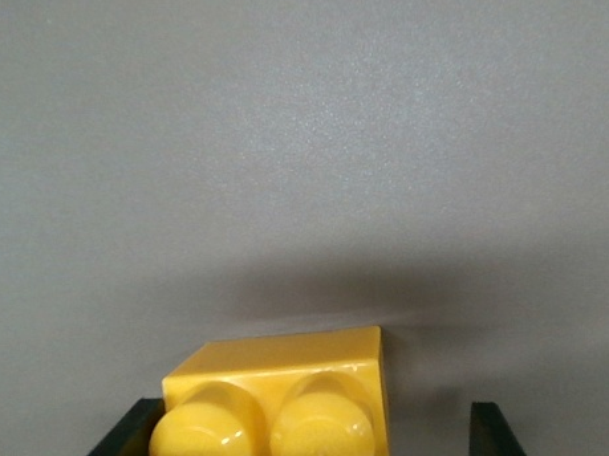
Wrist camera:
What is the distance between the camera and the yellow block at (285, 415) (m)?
0.137 m

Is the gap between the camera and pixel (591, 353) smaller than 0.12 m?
no

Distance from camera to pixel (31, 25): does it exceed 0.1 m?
yes

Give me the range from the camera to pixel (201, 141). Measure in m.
0.184 m

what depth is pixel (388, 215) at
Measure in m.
0.176 m

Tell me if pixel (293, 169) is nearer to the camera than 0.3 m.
yes

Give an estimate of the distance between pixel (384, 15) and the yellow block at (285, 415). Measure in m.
0.131 m

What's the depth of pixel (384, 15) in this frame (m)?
0.172 m

